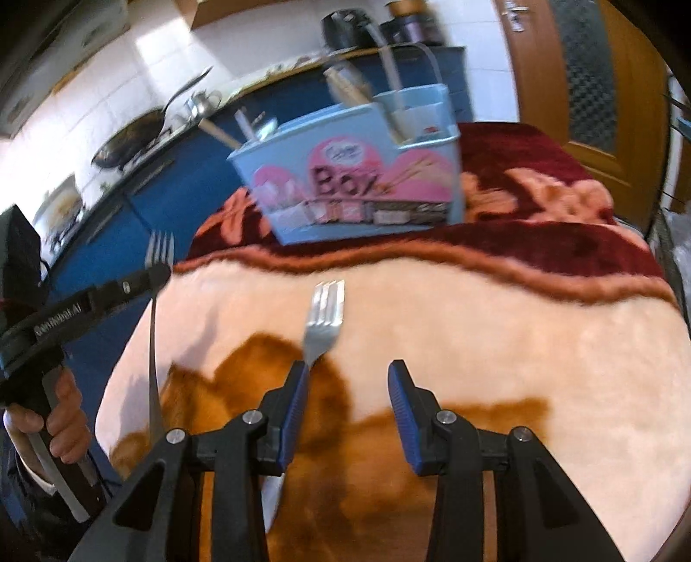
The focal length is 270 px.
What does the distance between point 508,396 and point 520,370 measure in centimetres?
1.6

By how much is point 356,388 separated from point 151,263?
0.552 feet

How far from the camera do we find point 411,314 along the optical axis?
159mm

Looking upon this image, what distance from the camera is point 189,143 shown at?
0.530 metres

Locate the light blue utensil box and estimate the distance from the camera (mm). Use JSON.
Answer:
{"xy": [354, 173], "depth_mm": 185}

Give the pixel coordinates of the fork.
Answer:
(159,247)

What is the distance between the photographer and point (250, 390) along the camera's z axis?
162 mm

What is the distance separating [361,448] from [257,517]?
3.20 inches

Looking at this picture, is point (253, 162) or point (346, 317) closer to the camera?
point (346, 317)

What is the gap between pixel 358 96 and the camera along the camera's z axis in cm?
17.1

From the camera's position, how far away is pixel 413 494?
3.70 inches

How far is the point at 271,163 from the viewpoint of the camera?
19.4 centimetres

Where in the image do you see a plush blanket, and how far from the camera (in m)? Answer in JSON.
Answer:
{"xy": [497, 329], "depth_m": 0.132}

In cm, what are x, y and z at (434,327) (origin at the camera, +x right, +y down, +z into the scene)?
(5.1, 1.6, 14.8)

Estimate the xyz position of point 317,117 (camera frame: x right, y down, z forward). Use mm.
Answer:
(-28, -173, 207)

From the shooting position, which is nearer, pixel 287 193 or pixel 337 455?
pixel 337 455

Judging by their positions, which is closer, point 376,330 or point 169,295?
point 376,330

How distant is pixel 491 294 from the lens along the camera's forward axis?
0.147 meters

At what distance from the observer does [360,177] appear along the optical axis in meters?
0.186

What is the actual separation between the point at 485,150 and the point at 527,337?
0.274 metres
